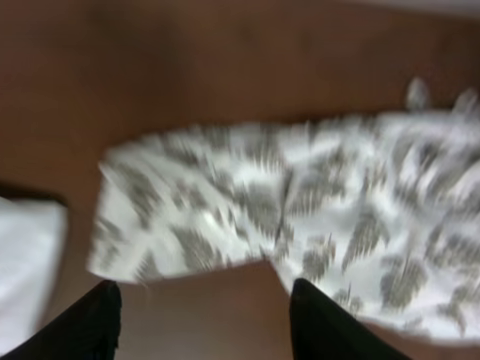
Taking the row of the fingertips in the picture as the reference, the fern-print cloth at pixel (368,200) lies above it.
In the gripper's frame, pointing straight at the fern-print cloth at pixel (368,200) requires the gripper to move down.
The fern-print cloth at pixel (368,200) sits 37.3 cm from the gripper's fingertips.
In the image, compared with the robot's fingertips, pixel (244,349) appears lower.
